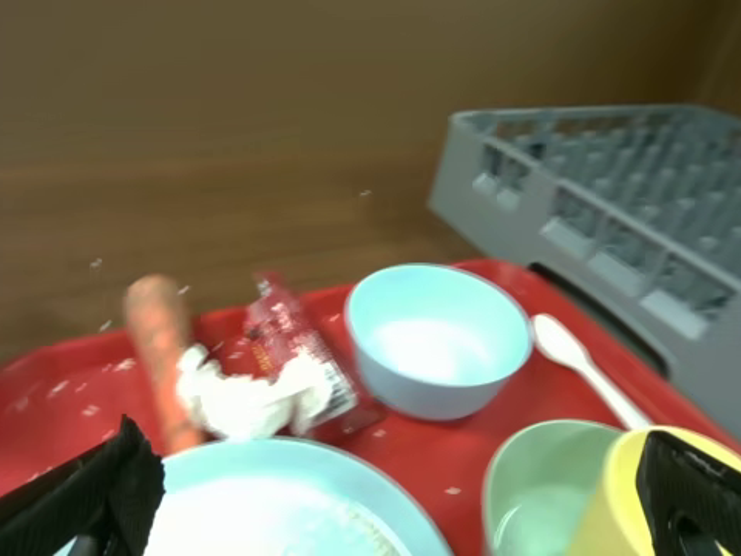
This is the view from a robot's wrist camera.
1. Robot, how far forward along the tool axis is the red tray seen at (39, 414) from your fingertips? Use inches.
~6 inches
2. Tell me the sideways distance I'd have to cover to line up with the red tray. Use inches.
Left 8 inches
